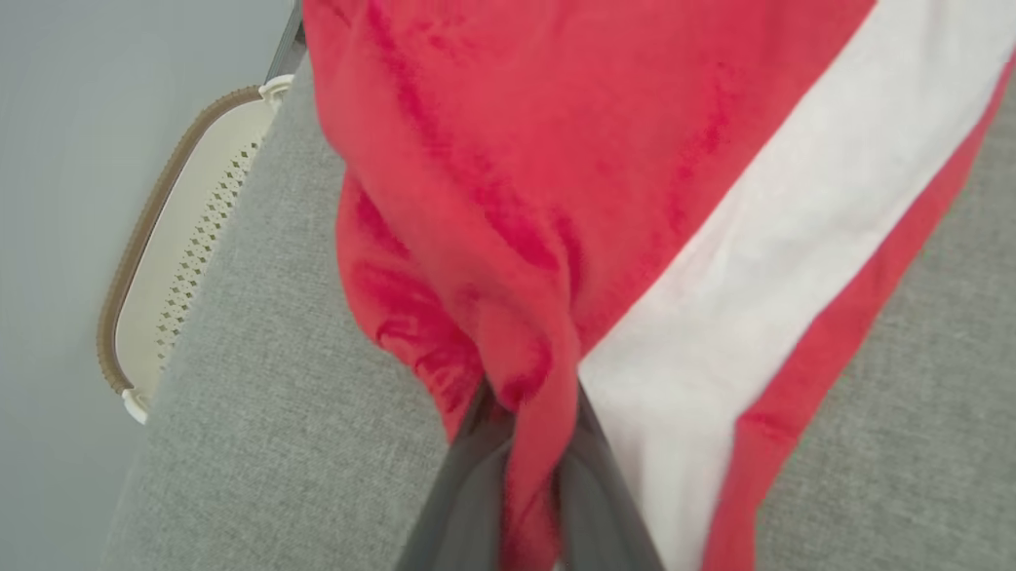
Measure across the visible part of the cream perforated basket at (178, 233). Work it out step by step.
Actual size ≈ 29.6 cm
Edges: (112, 388), (242, 88)
Size in the image = √((242 − 112)² + (388 − 88)²) = 327 px
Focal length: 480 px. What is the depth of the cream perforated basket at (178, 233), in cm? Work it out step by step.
Depth = focal length × actual size ÷ size in the image = 480 × 29.6 ÷ 327 = 43.4 cm
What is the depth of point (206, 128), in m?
0.440
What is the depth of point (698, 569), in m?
0.101
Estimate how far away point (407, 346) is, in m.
0.123
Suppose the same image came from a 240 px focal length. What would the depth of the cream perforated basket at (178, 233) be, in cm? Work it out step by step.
Depth = focal length × actual size ÷ size in the image = 240 × 29.6 ÷ 327 = 21.7 cm
